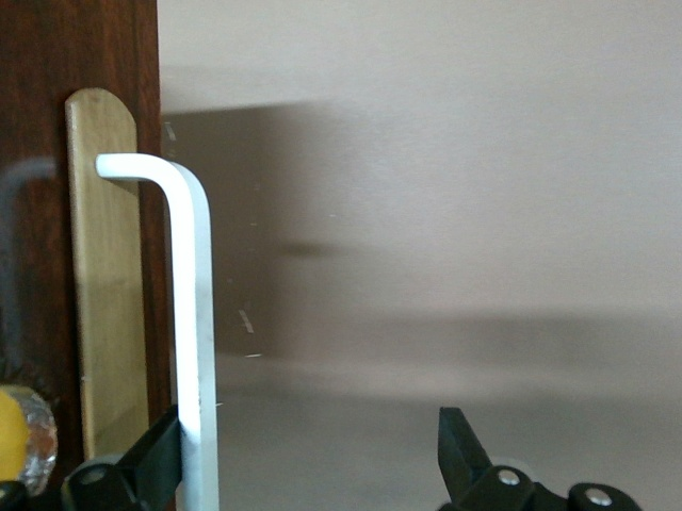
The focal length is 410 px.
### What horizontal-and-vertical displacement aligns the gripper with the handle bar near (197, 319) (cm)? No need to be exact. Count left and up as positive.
3, 5

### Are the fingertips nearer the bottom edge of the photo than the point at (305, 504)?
no

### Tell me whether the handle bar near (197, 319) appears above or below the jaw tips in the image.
above

